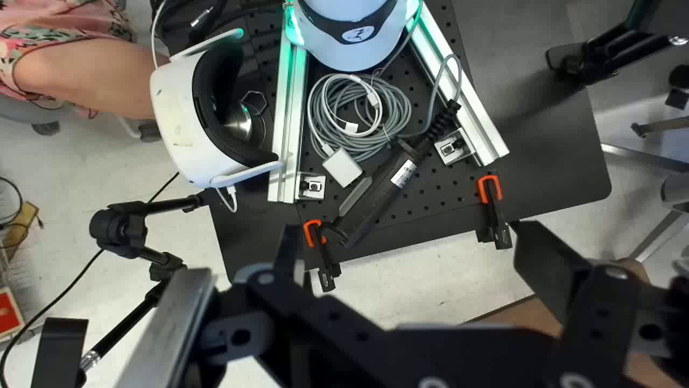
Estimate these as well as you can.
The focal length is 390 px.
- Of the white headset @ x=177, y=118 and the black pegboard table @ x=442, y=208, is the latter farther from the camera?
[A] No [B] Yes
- B
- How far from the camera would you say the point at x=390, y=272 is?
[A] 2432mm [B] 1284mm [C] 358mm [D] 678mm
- B
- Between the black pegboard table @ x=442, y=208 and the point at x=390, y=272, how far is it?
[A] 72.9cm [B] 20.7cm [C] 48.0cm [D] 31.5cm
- A
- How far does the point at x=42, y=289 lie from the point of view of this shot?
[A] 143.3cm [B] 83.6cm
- A
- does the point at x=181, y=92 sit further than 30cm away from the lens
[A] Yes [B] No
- A
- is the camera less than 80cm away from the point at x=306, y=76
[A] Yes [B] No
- A
